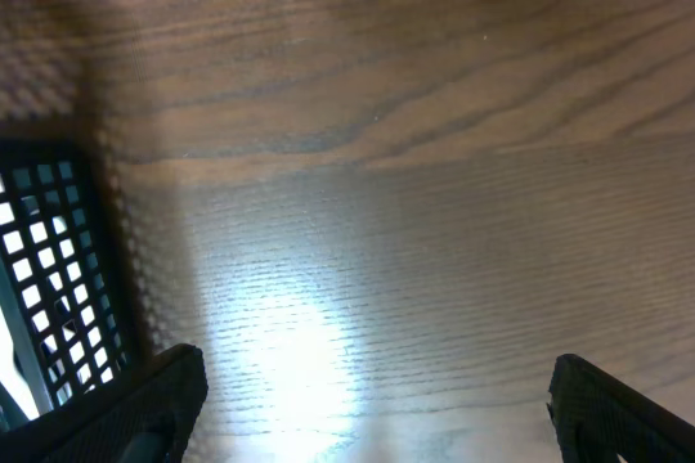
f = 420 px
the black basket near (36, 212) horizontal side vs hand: Left
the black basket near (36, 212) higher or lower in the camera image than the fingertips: Higher
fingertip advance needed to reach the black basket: 98 millimeters
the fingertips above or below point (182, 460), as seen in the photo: Above
